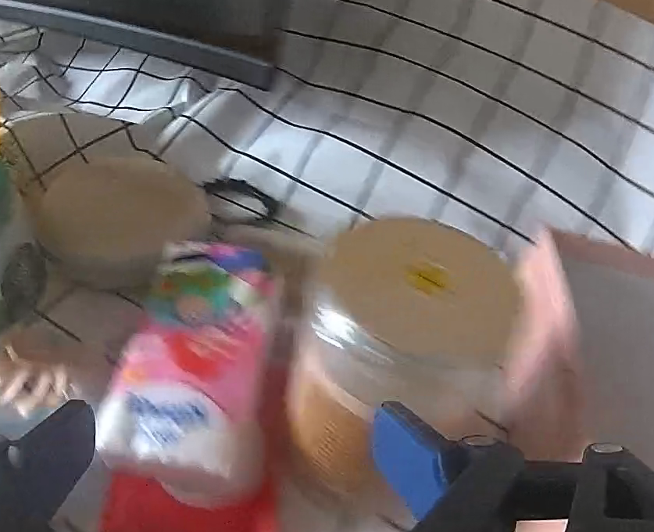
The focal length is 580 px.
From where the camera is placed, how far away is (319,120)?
40.3 centimetres

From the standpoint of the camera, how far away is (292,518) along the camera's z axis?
22.4cm

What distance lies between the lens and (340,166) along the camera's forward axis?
387 mm

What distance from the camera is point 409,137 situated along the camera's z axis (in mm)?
378

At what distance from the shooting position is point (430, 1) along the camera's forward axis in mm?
398

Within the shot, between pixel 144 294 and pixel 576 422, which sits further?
pixel 144 294

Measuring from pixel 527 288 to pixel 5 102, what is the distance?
369mm

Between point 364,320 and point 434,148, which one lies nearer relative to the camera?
point 364,320

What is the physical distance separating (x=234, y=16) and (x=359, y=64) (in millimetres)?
116

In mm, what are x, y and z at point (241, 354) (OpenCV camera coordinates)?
(-35, 36, 235)

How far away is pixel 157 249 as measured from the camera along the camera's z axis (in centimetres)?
29.4

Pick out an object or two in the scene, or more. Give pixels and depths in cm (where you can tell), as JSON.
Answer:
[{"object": "pink tissue pack", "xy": [194, 380], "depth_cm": 22.1}, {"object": "red packet", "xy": [182, 519], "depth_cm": 20.5}, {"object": "black hair tie", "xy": [239, 199]}]

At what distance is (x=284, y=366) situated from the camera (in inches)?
10.56

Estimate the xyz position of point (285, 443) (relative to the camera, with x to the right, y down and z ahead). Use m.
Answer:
(-0.016, 0.074, 0.237)

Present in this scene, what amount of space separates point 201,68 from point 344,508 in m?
0.26

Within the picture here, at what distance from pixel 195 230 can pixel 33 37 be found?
1.050ft

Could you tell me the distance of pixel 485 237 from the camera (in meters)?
0.37

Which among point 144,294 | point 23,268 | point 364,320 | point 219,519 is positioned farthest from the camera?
point 144,294
